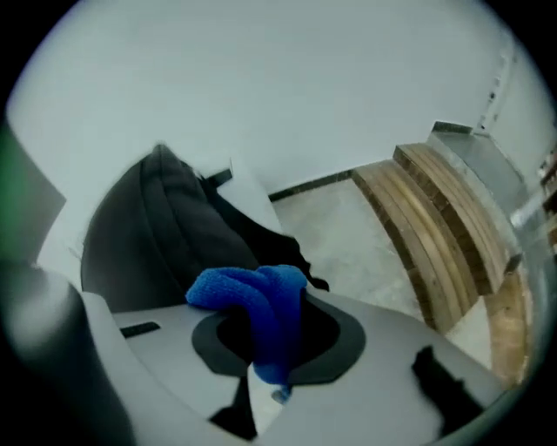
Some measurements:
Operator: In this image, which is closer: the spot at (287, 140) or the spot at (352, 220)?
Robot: The spot at (287, 140).
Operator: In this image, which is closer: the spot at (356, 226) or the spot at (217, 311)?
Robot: The spot at (217, 311).
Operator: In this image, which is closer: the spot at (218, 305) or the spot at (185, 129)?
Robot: The spot at (218, 305).
